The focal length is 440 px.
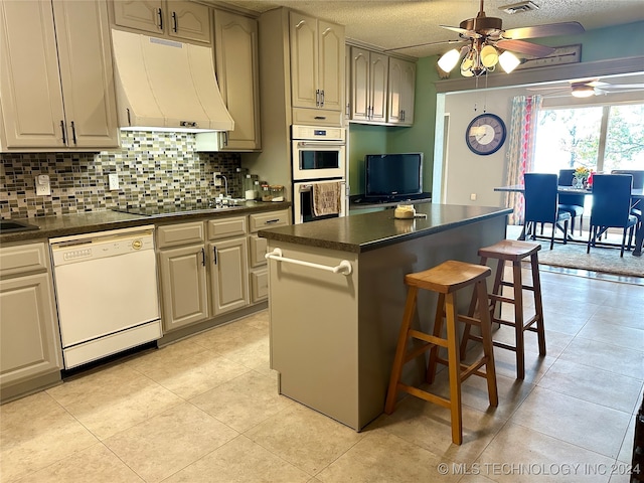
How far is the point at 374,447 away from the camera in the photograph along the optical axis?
2021 mm

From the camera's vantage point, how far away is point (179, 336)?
329 centimetres

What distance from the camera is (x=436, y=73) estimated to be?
5547 mm

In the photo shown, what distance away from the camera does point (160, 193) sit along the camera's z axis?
3656 millimetres

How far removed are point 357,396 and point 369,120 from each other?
3.77 m

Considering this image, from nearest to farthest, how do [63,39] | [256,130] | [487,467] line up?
[487,467], [63,39], [256,130]

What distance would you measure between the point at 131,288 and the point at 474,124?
711 centimetres

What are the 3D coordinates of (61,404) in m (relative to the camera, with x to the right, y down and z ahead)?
(-1.44, 0.90, 2.44)

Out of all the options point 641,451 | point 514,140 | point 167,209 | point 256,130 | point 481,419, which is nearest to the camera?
point 641,451

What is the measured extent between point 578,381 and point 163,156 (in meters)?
3.37

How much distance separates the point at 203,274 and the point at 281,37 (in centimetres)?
209

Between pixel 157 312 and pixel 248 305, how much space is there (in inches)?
32.7

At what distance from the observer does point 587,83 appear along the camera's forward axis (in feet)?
18.9

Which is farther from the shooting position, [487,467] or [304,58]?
[304,58]

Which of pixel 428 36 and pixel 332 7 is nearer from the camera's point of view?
pixel 332 7

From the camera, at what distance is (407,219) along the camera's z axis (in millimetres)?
2707

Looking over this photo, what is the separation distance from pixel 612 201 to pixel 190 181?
199 inches

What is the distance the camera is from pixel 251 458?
1957 millimetres

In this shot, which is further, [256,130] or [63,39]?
[256,130]

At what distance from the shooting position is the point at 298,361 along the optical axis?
2381mm

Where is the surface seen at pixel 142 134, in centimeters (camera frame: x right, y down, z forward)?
(-142, -85, 349)

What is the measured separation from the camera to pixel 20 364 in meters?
2.46

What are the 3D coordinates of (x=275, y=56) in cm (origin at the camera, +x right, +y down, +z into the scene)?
(-40, -159, 379)
